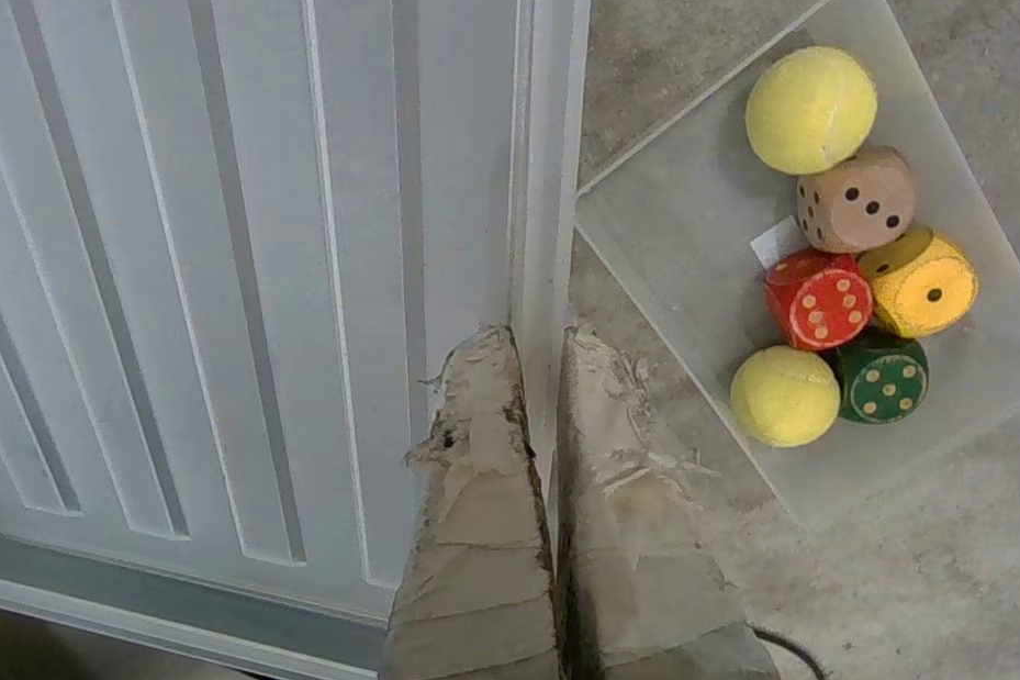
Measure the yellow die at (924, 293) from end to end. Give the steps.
Real size ~ 5.8 cm
Edge pixels: (897, 240), (943, 329)
Apparent size = sqrt((943 - 897)**2 + (329 - 240)**2) = 100 px
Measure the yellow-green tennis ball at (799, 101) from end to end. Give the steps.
Real size ~ 6.4 cm
Edge pixels: (768, 69), (852, 154)
Apparent size = sqrt((852 - 768)**2 + (154 - 69)**2) = 120 px
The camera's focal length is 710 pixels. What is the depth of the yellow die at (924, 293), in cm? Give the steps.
Depth = focal length * real size / apparent size = 710 * 5.8 / 100 = 41.2 cm
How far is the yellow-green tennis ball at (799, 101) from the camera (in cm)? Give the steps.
Depth = focal length * real size / apparent size = 710 * 6.4 / 120 = 37.9 cm
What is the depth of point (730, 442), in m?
0.513
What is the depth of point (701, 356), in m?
0.486
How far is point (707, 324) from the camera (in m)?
0.476
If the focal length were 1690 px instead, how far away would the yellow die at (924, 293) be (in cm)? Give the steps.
Depth = focal length * real size / apparent size = 1690 * 5.8 / 100 = 98.0 cm
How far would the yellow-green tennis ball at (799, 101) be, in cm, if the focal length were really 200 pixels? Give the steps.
Depth = focal length * real size / apparent size = 200 * 6.4 / 120 = 10.7 cm
